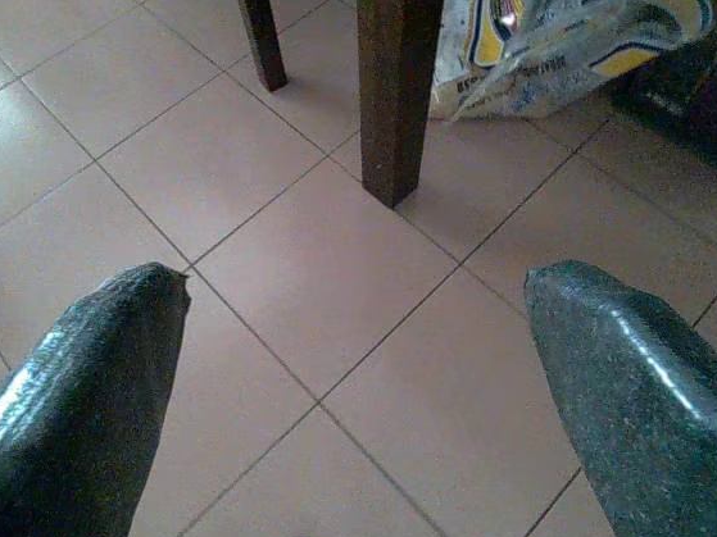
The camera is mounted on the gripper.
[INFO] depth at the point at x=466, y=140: 86 centimetres
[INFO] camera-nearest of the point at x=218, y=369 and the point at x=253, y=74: the point at x=218, y=369
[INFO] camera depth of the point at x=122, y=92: 93 centimetres
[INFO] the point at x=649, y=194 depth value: 82 centimetres
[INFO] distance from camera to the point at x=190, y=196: 83 centimetres
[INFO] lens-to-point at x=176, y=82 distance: 93 centimetres
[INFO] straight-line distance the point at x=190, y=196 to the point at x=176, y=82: 25 centimetres
